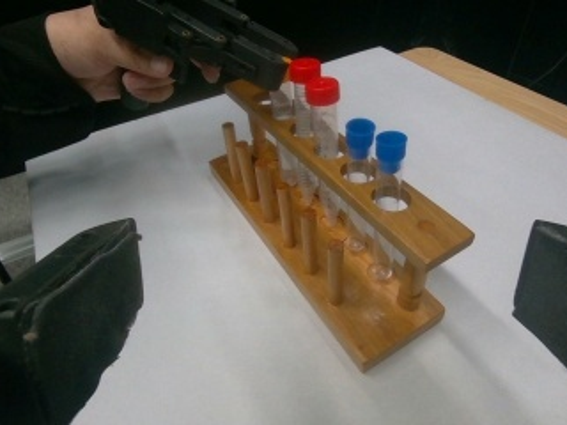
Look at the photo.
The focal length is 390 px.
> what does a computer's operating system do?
it manages the hardware and lets other programs run on the computer.
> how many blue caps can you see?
two blue caps
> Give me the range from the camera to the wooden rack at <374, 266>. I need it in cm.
26.5cm
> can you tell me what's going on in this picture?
a wooden rack holds clear tubes with red and blue caps, while a hand holding a black gripper-like tool reaches in at one end and dark gripper jaws show at the sides.
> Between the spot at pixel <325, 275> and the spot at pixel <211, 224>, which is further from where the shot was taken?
the spot at pixel <211, 224>
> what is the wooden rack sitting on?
a white surface
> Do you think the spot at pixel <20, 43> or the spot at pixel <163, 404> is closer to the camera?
the spot at pixel <163, 404>
